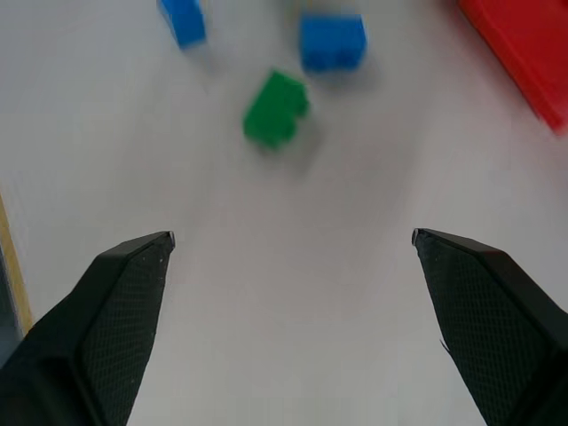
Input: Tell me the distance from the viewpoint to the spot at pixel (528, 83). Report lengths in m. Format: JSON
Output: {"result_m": 0.192}
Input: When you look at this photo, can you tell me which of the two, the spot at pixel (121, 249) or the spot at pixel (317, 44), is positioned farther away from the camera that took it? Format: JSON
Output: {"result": "spot at pixel (317, 44)"}
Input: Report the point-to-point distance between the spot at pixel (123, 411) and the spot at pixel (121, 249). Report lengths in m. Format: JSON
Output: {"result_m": 0.034}
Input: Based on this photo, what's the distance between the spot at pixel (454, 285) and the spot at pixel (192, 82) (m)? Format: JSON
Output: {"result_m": 0.179}
